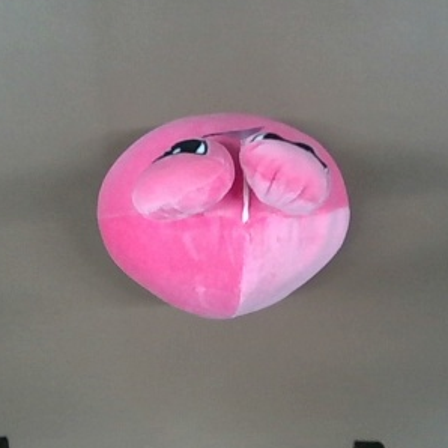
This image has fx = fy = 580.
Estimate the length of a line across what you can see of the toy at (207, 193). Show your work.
Physical size: about 15.2 cm
Edge pixels: (147, 133), (300, 286)
Size in the image = sqrt((300 - 147)^2 + (286 - 133)^2) = 216 px
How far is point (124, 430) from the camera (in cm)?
56.5
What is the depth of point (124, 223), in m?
0.388
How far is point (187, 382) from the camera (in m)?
0.552
